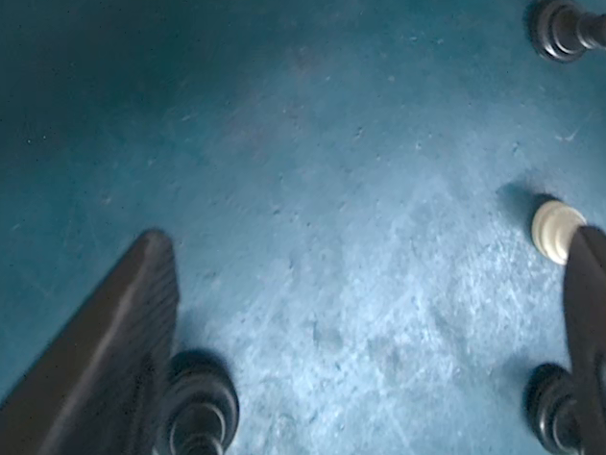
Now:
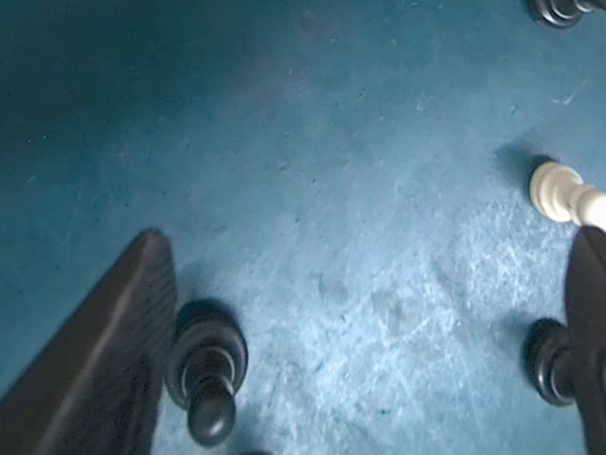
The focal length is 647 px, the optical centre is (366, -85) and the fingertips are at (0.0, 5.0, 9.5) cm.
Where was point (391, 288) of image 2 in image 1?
[388, 334]
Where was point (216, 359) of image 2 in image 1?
[205, 417]
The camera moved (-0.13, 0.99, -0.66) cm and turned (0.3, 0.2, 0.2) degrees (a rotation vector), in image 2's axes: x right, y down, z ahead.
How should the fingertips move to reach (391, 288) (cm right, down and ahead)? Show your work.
Match in image 1: (388, 334)
Lens distortion: small
Corrected for the turn = (388, 334) rotated by (-0.3, -0.2, -0.2) degrees = (387, 339)
Parallax in y = 339 - 288 = 51 px
Pixels from centre = 339 - (-85) = 424 px
Depth = (focal length * move down - pixels from centre * move ahead) / parallax = (647 * 0.99 - 424 * (-0.66)) / 51 = (640.53 - (-279.84)) / 51 = 920.37 / 51 = 18.0 cm
Right of the camera ~ 0.7 cm
Down from the camera ~ 9.7 cm
Offset = (right, down, depth) - fingertips = (0.7, 9.7, 18.0) - (0.0, 5.0, 9.5) = (0.7, 4.7, 8.5) cm
Between the fingers? no
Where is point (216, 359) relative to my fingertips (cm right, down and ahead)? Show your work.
Match in image 1: (205, 417)
Lens distortion: small
Corrected for the turn = (205, 417) rotated by (-0.3, -0.2, -0.2) degrees = (204, 423)
Parallax in y = 423 - 359 = 64 px
Pixels from centre = 423 - (-85) = 508 px
Depth = (focal length * move down - pixels from centre * move ahead) / parallax = (647 * 0.99 - 508 * (-0.66)) / 64 = (640.53 - (-335.28)) / 64 = 975.81 / 64 = 15.2 cm
Right of the camera ~ -3.5 cm
Down from the camera ~ 9.8 cm
Offset = (right, down, depth) - fingertips = (-3.5, 9.8, 15.2) - (0.0, 5.0, 9.5) = (-3.5, 4.8, 5.7) cm
Between the fingers? no
